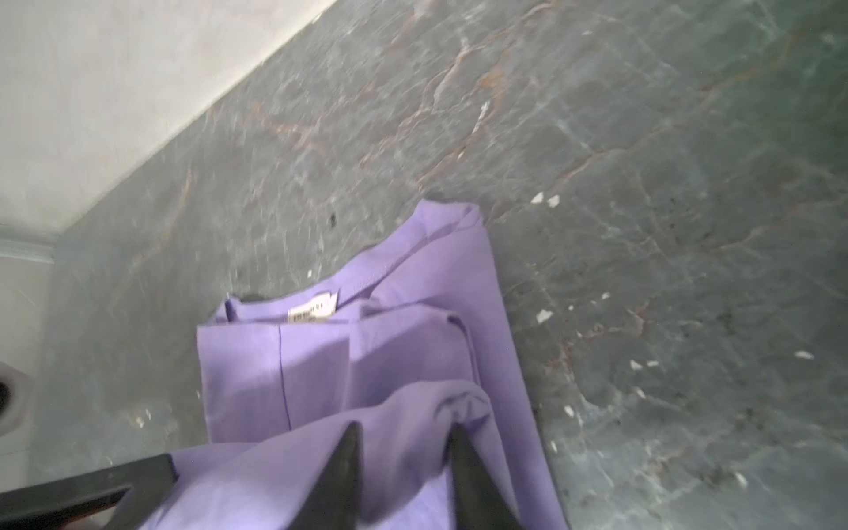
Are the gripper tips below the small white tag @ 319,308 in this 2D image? Yes.
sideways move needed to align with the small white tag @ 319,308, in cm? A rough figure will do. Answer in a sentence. Lining my fingers up with the small white tag @ 319,308 takes a sideways move of 5cm left.
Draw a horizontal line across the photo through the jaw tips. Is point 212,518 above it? No.
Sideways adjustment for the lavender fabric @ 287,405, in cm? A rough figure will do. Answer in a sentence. I need to move sideways to line up with the lavender fabric @ 287,405, and the move is 7cm left.
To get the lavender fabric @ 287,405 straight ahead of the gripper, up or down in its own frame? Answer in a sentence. To aim directly at the lavender fabric @ 287,405, the end effector must shift, in its own frame, down.
